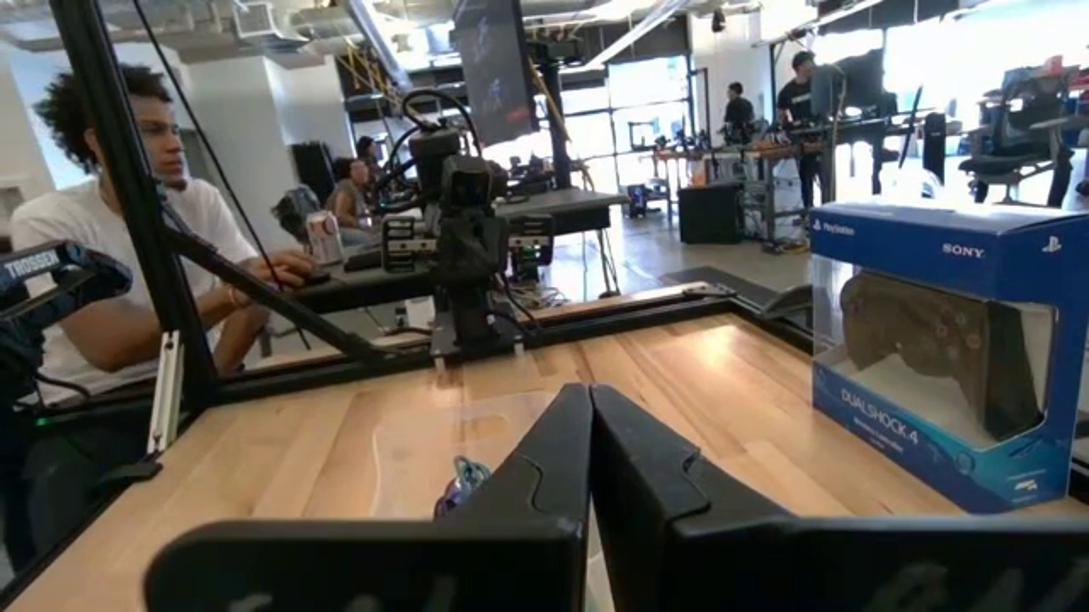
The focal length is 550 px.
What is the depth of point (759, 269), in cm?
373.7
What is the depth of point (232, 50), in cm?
448.6
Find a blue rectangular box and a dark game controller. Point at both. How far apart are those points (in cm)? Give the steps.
Blue rectangular box: pixel (950, 296), depth ≈ 35.7 cm
Dark game controller: pixel (955, 334), depth ≈ 35.4 cm
Difference across the image ≈ 2.4 cm
Depth difference = 35.7 - 35.4 = 0.3 cm
Straight-line distance = √(difference across the image² + depth difference²) = √(2.4² + 0.3²) = 2.4 cm
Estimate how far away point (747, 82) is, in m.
5.017
